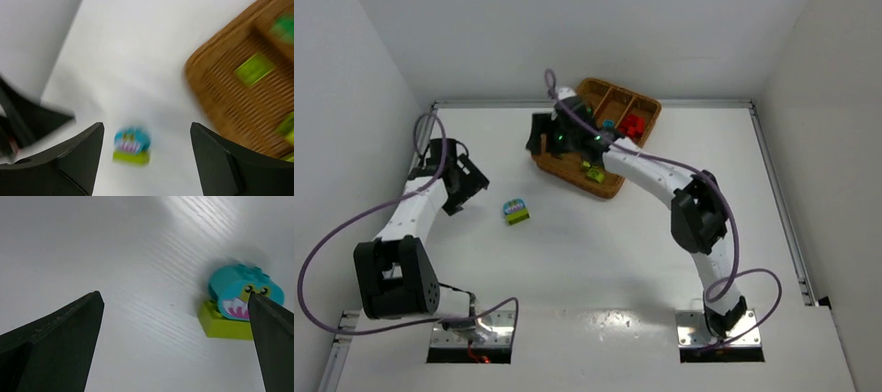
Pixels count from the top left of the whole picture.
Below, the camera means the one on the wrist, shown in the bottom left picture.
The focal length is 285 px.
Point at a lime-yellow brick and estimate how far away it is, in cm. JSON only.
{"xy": [224, 323], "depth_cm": 24.7}
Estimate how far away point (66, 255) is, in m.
0.226
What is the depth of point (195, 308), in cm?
27.1
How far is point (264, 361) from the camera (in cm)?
12.3
